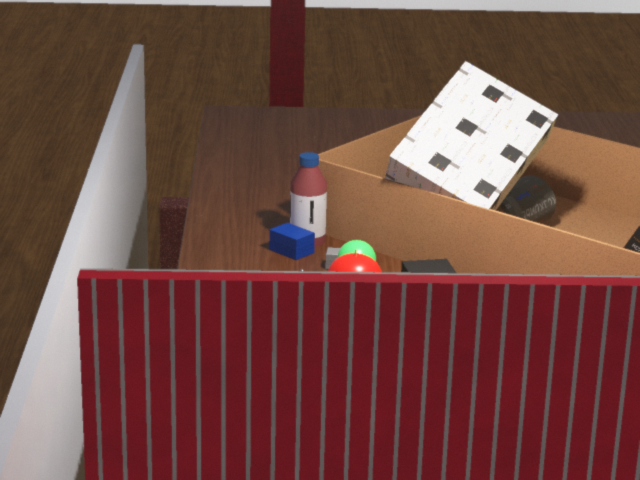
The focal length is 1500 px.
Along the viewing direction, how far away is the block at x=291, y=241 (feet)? 7.4
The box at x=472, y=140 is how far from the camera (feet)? 7.3
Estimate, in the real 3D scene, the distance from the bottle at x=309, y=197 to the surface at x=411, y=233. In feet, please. 0.5
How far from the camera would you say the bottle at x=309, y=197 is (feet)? 7.5
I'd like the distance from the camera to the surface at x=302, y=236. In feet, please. 7.4
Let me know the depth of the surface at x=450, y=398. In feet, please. 4.0
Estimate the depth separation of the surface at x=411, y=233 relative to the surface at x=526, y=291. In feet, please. 3.5
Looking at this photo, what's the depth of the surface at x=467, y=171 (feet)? 7.2
